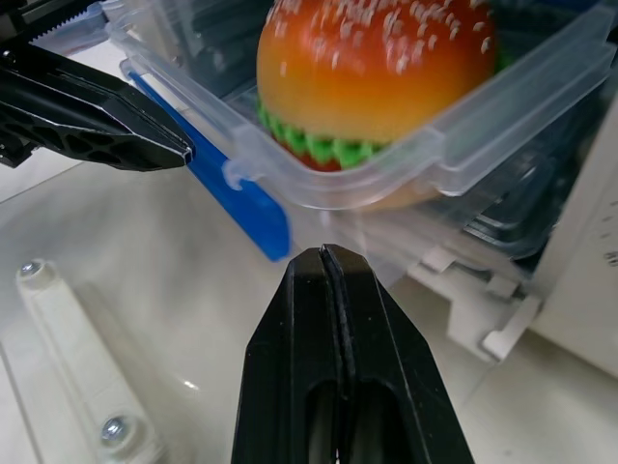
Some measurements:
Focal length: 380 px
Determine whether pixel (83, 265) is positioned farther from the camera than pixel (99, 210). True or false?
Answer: false
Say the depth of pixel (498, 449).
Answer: 4.9 in
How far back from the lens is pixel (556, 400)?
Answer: 5.1 in
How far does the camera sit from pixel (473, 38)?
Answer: 4.7 in
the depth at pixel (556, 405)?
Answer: 5.1 in
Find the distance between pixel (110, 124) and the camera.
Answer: 4.8 in
